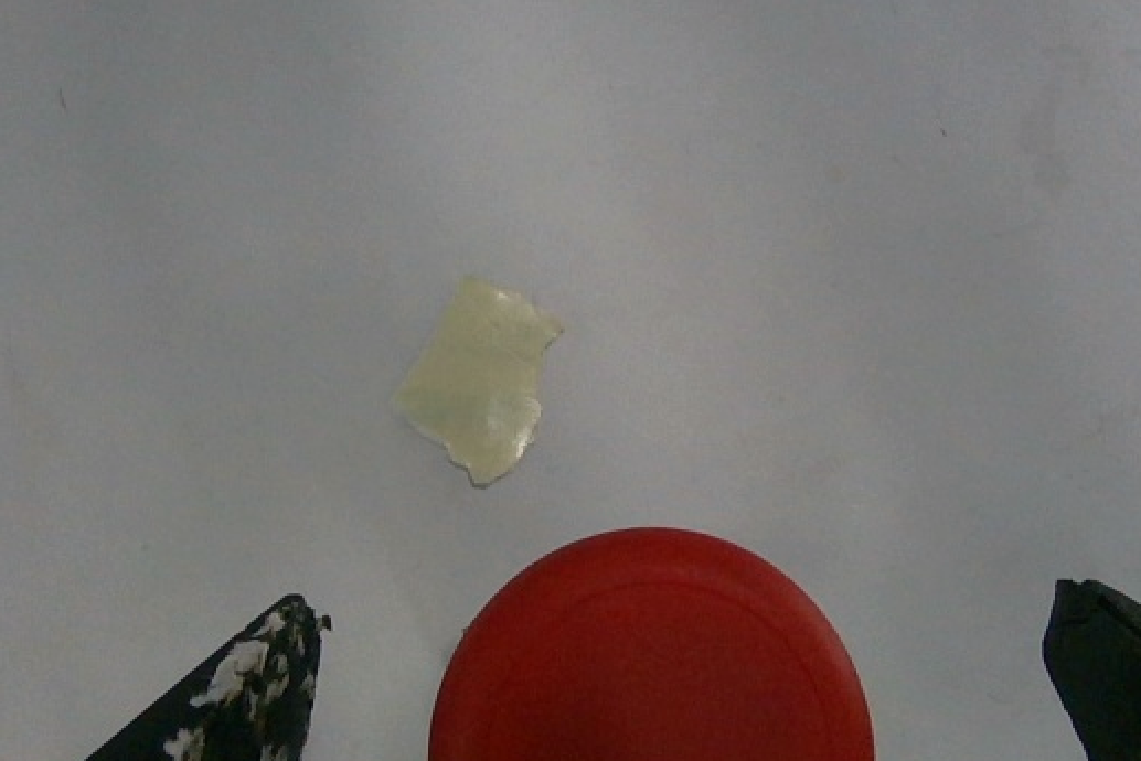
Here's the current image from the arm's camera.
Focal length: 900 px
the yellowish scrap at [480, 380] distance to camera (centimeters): 15.1
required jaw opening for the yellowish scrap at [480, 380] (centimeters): 2.2
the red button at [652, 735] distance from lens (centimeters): 7.3
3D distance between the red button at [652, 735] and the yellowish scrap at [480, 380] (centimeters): 8.9
